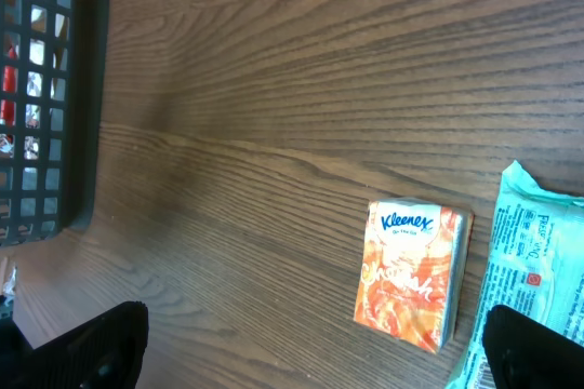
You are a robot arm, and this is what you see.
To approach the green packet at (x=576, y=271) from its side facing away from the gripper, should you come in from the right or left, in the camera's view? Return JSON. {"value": "right"}
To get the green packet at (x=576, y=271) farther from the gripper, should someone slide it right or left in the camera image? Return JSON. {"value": "right"}
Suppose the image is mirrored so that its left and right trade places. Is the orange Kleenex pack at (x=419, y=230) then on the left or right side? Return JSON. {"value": "left"}
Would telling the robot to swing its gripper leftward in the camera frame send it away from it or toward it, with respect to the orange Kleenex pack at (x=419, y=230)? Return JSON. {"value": "away from it"}
